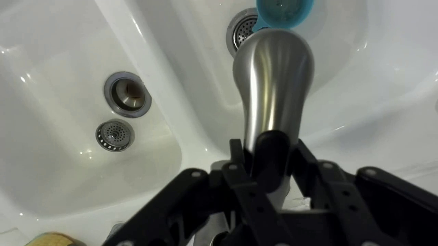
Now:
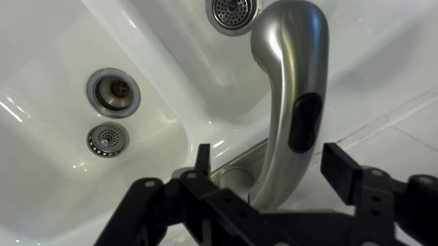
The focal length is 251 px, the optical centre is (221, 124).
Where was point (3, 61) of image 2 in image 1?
[36, 48]
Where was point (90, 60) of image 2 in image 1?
[111, 62]
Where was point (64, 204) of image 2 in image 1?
[65, 186]
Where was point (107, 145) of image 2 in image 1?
[114, 140]
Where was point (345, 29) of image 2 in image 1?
[351, 86]
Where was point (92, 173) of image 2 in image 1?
[95, 161]
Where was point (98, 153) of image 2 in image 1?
[104, 145]
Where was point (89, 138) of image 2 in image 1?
[99, 130]
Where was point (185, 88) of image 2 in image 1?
[187, 115]
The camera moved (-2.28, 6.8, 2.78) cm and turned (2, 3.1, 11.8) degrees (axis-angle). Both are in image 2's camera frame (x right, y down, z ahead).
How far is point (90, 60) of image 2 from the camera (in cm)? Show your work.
Same point in image 1: (111, 62)
Lens distortion: small
With the camera's turn undone = (111, 62) rotated by (-2, -3.1, -11.8) degrees = (85, 95)
Disparity in y = 95 − 60 = 35 px
Pixels from centre = 95 − 124 = -29 px
Depth = (focal length × move down − pixels from centre × move ahead) ÷ disparity = (251 × 6.8 − (-29) × 2.78) ÷ 35 = (1706.8 − (-80.62)) ÷ 35 = 1787.42 ÷ 35 = 51.1 cm
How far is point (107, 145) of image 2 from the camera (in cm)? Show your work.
Same point in image 1: (114, 140)
Lens distortion: small
With the camera's turn undone = (114, 140) rotated by (-2, -3.1, -11.8) degrees = (104, 173)
Disparity in y = 173 − 145 = 28 px
Pixels from centre = 173 − 124 = 49 px
Depth = (focal length × move down − pixels from centre × move ahead) ÷ disparity = (251 × 6.8 − 49 × 2.78) ÷ 28 = (1706.8 − 136.22) ÷ 28 = 1570.58 ÷ 28 = 56.1 cm
